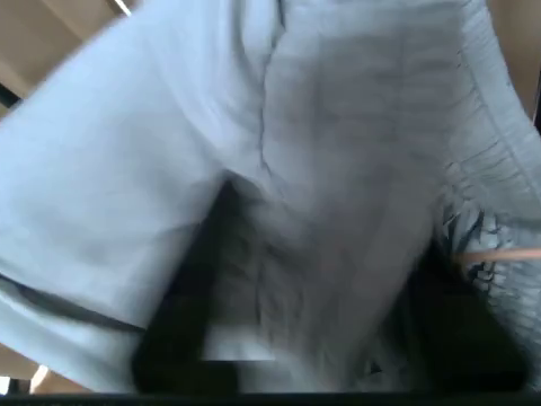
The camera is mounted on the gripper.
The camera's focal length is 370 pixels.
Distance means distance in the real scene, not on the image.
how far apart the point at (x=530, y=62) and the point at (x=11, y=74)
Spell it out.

one hundred twelve centimetres

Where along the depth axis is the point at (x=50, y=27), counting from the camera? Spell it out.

sixty-two centimetres

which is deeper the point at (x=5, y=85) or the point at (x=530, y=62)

the point at (x=530, y=62)

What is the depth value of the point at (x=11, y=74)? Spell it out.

sixty-six centimetres

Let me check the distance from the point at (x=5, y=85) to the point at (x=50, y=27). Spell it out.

fourteen centimetres

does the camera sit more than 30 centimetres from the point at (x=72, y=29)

yes

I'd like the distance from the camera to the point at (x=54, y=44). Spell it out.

sixty-four centimetres

